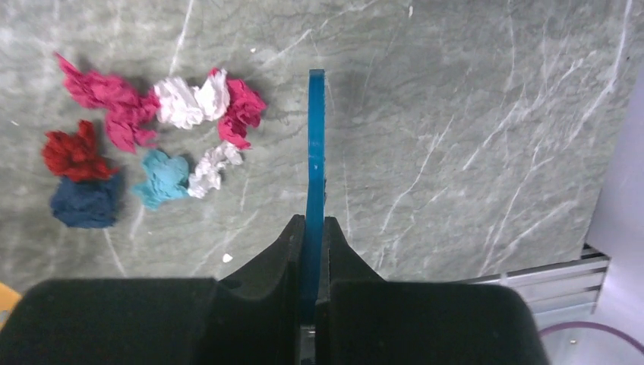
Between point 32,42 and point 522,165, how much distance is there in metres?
0.425

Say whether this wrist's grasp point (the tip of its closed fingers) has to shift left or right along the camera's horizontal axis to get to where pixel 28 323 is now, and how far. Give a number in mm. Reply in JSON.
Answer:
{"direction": "left", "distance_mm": 24}

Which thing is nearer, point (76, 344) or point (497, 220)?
point (76, 344)

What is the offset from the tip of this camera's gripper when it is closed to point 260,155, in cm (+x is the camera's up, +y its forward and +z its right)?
(4.0, 12.7, -5.1)

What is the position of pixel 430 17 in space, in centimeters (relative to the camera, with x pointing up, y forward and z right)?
(13.4, 26.9, 8.4)

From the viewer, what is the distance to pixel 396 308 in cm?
3.3

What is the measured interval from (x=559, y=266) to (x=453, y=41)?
32.4cm

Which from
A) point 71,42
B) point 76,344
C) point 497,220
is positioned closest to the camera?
point 76,344

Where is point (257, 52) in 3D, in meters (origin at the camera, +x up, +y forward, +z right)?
(0.097, 0.248, -0.054)

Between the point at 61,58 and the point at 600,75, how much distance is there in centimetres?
46.5

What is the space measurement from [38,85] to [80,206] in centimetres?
8.7

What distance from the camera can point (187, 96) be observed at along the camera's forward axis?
22.9cm

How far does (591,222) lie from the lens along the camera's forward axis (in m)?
0.435

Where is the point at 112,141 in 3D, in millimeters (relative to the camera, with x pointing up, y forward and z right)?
(28, 231, -153)

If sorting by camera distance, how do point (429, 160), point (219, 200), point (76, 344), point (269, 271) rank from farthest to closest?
point (429, 160) > point (219, 200) > point (269, 271) > point (76, 344)

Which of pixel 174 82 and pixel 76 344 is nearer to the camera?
pixel 76 344

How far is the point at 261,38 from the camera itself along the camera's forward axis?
0.806ft

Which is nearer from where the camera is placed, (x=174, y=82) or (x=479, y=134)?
(x=174, y=82)

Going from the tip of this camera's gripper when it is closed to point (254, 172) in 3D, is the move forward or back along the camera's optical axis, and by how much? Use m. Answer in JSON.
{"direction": "forward", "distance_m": 0.131}

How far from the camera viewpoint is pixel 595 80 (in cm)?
32.7

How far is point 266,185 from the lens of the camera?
287 millimetres

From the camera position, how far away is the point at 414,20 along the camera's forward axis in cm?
26.6

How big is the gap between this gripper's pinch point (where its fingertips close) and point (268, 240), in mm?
168

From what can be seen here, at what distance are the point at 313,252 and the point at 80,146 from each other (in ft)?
0.700

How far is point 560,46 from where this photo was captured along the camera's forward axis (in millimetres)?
305

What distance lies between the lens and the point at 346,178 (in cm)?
30.2

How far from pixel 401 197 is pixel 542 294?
261mm
